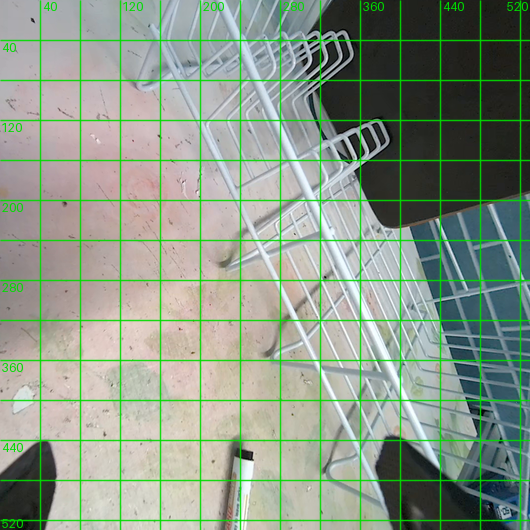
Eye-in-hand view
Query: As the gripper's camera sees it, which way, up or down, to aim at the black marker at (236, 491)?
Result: down
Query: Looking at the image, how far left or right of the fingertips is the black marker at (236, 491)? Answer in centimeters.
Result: 1.6 right
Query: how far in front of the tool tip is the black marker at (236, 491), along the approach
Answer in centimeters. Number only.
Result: 7.4
